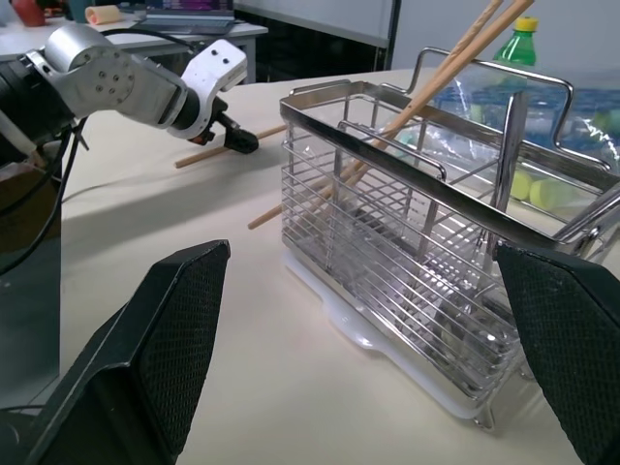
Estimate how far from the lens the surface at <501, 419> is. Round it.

roughly 0.24 m

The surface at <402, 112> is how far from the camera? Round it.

roughly 0.25 m

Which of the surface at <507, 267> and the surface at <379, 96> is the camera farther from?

the surface at <379, 96>

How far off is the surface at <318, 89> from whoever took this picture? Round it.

roughly 0.28 m

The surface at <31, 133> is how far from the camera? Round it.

roughly 0.30 m

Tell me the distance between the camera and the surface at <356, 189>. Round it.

roughly 0.25 m

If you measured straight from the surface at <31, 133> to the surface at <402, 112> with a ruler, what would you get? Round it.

roughly 0.28 m

